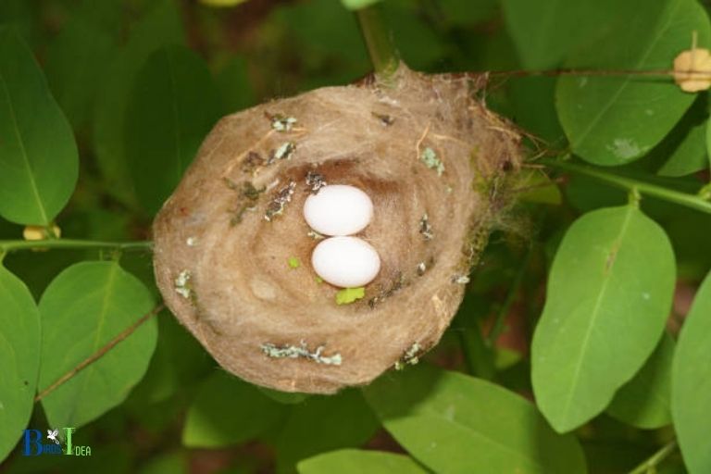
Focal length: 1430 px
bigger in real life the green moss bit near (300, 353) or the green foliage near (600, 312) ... green foliage
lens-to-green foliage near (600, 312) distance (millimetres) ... 244
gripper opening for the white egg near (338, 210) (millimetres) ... 10
